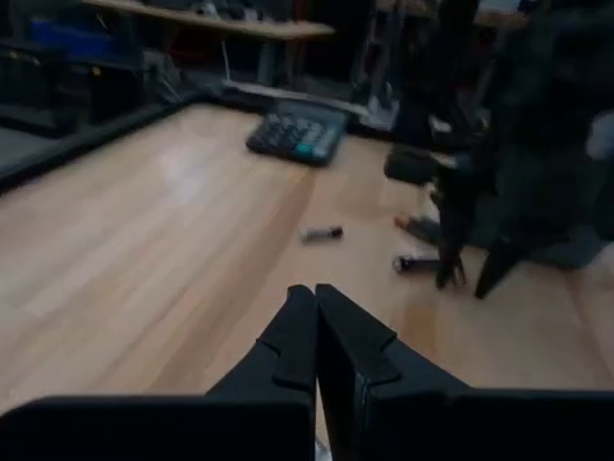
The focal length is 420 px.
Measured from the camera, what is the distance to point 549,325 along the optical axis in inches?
13.39

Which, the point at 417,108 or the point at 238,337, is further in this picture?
the point at 417,108

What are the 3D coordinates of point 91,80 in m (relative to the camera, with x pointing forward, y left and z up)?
(2.262, 1.235, 0.862)

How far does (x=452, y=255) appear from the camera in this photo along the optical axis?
1.120ft

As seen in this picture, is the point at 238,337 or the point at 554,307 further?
the point at 554,307

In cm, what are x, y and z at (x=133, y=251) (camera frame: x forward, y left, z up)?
(33.6, 14.6, -1.8)

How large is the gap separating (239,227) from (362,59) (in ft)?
10.835

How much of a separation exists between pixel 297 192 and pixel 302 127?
6.44 inches

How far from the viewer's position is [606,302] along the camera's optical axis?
0.381m

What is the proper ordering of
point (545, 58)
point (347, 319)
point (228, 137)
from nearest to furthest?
point (347, 319), point (545, 58), point (228, 137)

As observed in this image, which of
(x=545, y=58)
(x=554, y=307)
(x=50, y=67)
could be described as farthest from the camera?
(x=50, y=67)

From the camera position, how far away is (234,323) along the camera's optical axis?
287 mm

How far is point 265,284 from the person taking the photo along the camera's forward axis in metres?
0.326

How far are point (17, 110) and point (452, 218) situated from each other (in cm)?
315.9

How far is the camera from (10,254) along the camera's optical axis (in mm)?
308

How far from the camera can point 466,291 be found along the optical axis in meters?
0.362

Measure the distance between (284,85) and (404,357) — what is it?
3395 millimetres

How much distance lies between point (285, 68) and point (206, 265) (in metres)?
3.060

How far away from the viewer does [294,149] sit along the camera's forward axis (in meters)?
0.547

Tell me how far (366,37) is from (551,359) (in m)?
3.397

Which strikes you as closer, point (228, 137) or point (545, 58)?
point (545, 58)

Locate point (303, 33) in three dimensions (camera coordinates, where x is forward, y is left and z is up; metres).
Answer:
(2.492, 0.025, 1.177)

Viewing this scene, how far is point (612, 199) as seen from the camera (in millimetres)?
257
